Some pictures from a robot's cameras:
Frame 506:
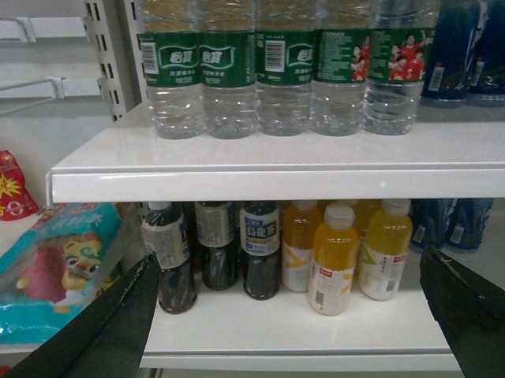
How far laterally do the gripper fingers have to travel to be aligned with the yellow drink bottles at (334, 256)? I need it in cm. Around 10 centimetres right.
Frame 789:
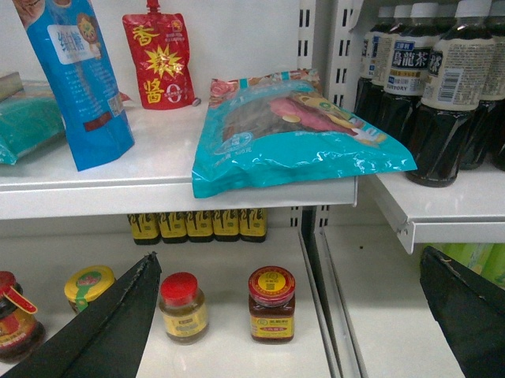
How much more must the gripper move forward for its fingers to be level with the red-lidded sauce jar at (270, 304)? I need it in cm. 23 centimetres along the approach axis.
